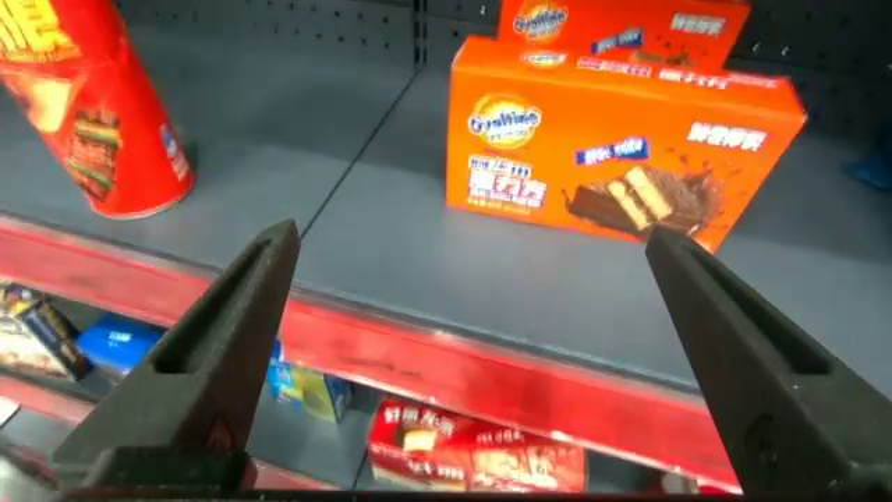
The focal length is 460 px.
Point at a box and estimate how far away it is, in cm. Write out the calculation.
Position in the image: (622, 140)
Endpoints: (449, 125), (771, 167)
Size in the image = √((771 − 449)² + (167 − 125)²) = 325 px
Physical size ≈ 17.3 cm
Depth = focal length × physical size / size in the image = 460 × 17.3 / 325 = 24.5 cm
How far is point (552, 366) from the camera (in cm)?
23.6
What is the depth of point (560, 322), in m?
0.253
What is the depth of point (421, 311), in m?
0.255
